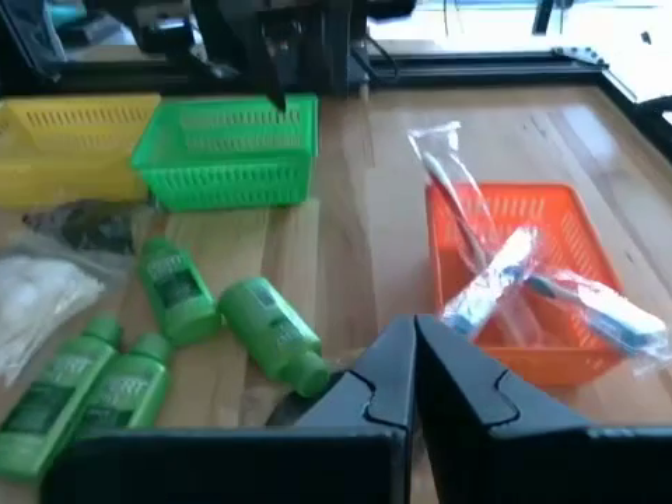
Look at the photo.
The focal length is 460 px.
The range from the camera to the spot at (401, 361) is 7.7 centimetres.
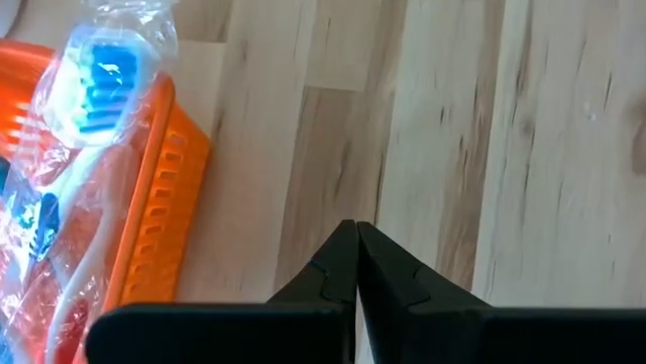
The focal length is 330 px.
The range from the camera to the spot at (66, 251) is 12.5 centimetres.
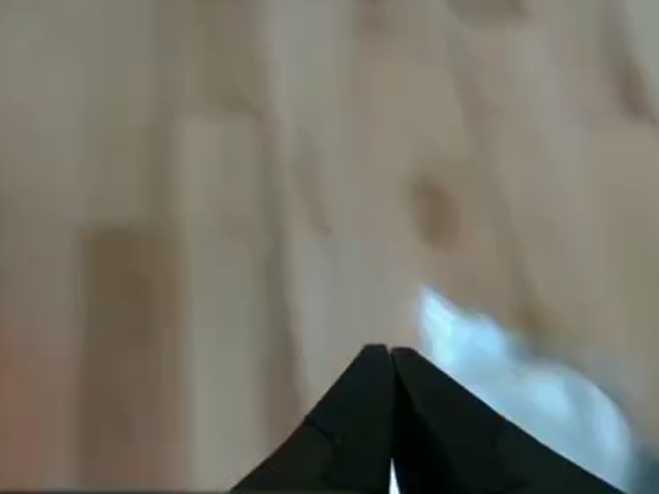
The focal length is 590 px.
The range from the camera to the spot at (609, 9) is 30.7 centimetres.
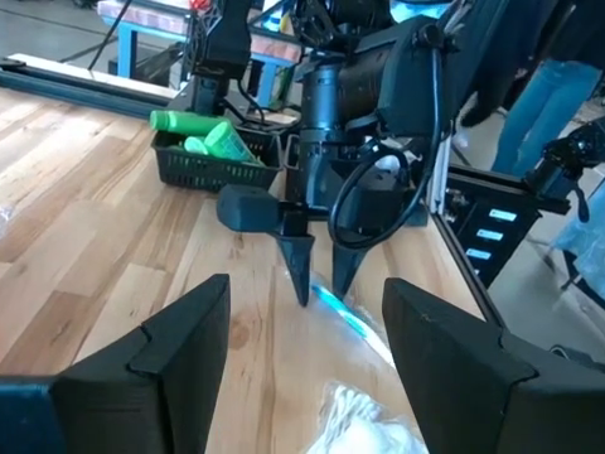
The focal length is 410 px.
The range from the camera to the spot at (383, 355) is 35.3 centimetres.
